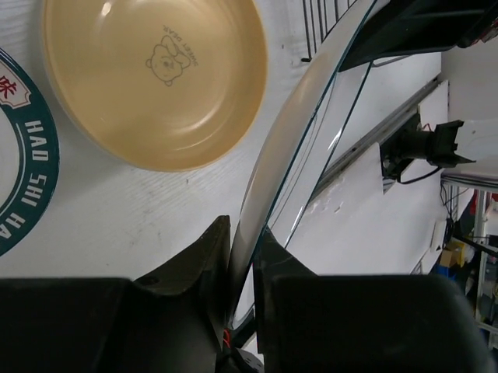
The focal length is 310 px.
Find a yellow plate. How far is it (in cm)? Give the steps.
Pixel: (159, 78)
Edges: (53, 85), (264, 85)
Span in the image = 264 - 53 = 211 px
Actual span ≈ 19.6 cm
Distance from the camera = focal length × actual span / span in the image = 310 × 19.6 / 211 = 28.8 cm
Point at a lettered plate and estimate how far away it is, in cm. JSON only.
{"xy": [28, 135], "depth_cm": 22.3}
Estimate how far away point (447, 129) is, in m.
0.587
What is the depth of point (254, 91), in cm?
33.1
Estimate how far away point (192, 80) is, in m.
0.306
